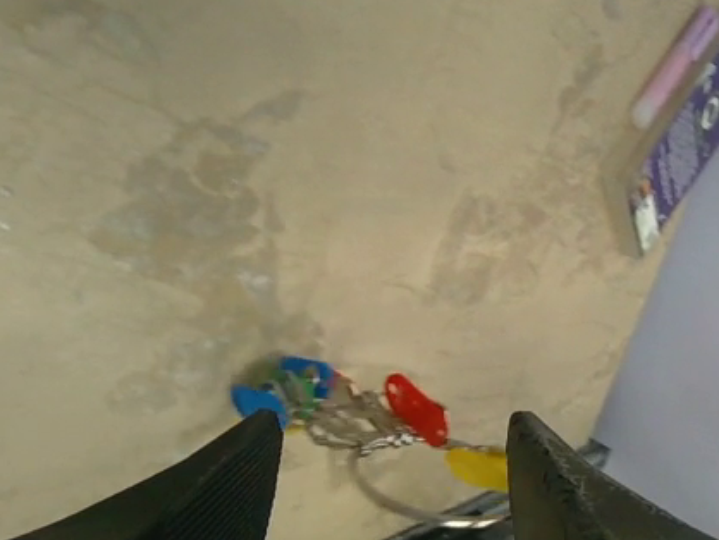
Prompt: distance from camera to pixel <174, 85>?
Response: It's roughly 28.6 cm from the lens.

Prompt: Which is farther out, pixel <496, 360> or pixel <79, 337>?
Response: The farther one is pixel <496, 360>.

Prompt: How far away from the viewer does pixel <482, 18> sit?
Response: About 38.8 cm.

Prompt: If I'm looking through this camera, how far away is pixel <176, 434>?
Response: Estimated at 35.5 cm.

